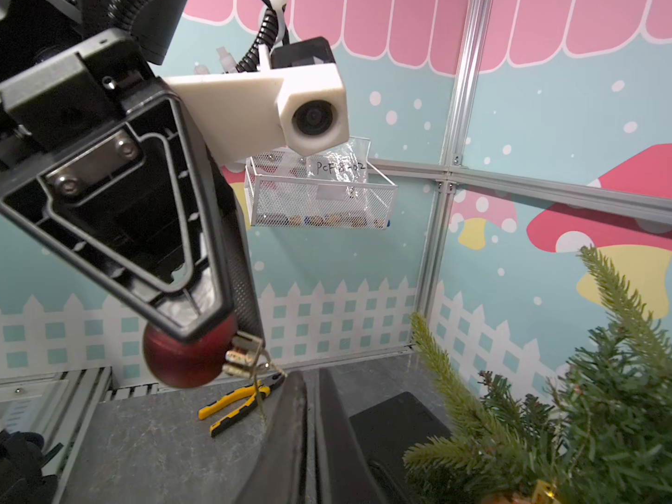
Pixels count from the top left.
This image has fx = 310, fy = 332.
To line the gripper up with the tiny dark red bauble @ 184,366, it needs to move 38 mm to the left.
